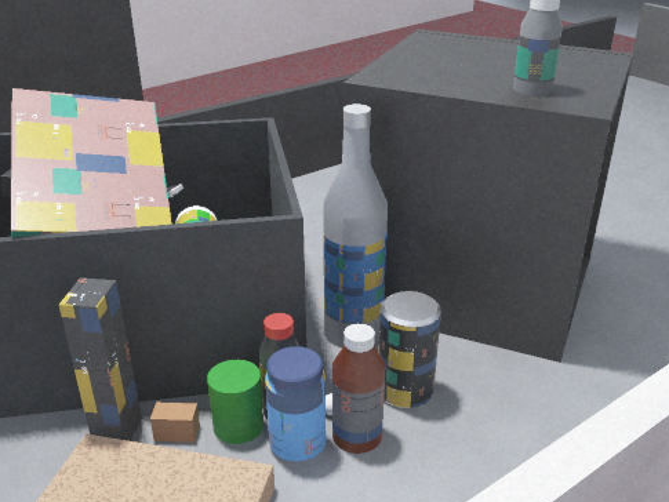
> Which is more close to camera, point (218, 111) or the box seen at (84, 164)?
the box seen at (84, 164)
> What's the camera depth reading for the jar seen at (295, 403)?
around 72.5 cm
> how far away is the cylinder seen at (236, 402) from the camera in this shot
around 76.6 cm
> Give me the depth of point (188, 349).
around 82.9 cm
